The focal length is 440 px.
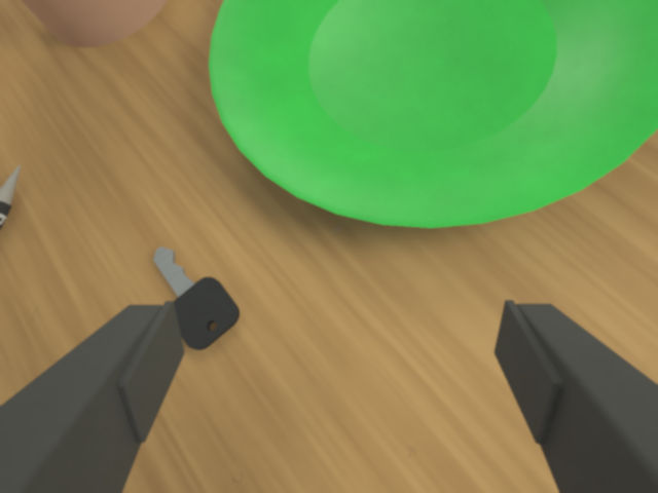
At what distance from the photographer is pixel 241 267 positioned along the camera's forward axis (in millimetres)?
176

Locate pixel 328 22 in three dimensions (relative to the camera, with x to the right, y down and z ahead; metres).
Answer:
(0.000, -0.107, 0.209)

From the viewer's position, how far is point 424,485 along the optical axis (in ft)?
0.451

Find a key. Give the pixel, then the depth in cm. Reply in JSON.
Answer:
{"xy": [197, 303], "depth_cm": 17.0}

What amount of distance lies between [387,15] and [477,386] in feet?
0.546

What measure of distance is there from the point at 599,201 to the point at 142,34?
0.235 meters

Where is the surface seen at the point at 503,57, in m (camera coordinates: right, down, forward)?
(0.074, -0.080, 0.184)

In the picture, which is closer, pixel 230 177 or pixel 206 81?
pixel 230 177

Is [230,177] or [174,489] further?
[230,177]

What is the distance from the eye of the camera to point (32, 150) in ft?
0.719

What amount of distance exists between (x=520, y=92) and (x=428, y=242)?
74 millimetres

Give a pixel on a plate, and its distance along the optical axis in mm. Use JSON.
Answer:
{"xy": [436, 101], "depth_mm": 182}

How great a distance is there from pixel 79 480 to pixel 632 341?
156mm

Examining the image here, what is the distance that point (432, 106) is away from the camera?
182 millimetres

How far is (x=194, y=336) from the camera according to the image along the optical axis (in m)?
0.165

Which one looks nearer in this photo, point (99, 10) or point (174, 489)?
point (174, 489)

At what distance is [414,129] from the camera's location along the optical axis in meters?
0.179

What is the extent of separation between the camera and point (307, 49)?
0.204 metres

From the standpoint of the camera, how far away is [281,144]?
6.84 inches
